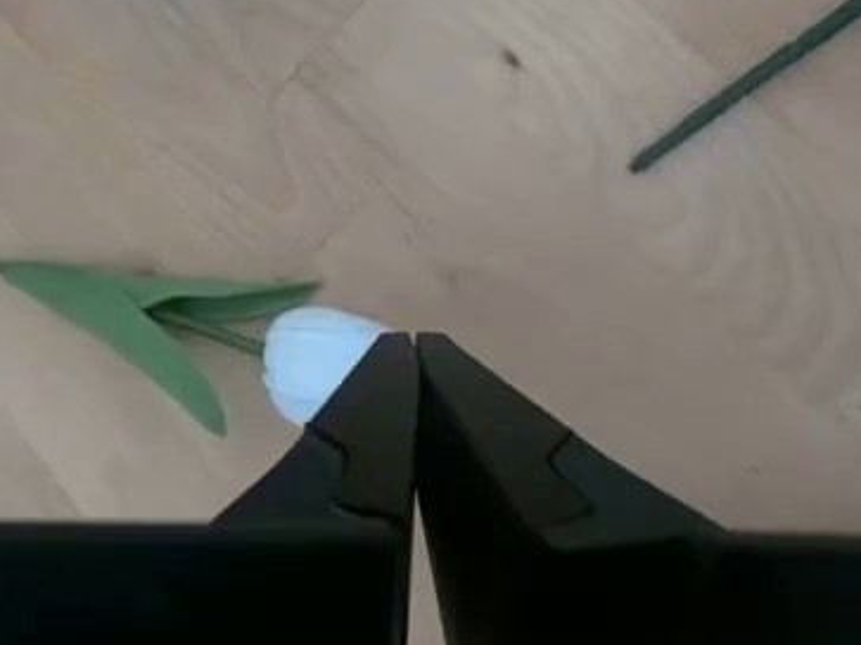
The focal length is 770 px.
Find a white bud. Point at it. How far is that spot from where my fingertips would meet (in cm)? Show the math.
Where the fingertips would meet: pixel (421, 359), depth ≈ 10.9 cm
White bud: pixel (323, 340), depth ≈ 21.3 cm
Forward = object depth - fingertip depth = 21.3 - 10.9 = 10.4 cm
Right of the fingertips ≈ -1.7 cm
Down from the fingertips ≈ 1.2 cm
Total distance = √(forward² + right² + down²) = √(10.4² + (-1.7)² + 1.2²) = 10.6 cm
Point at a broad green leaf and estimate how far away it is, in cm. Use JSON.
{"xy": [81, 292], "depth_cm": 24.7}
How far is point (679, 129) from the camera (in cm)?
20.8
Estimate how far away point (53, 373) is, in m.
0.260
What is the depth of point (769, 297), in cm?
20.3
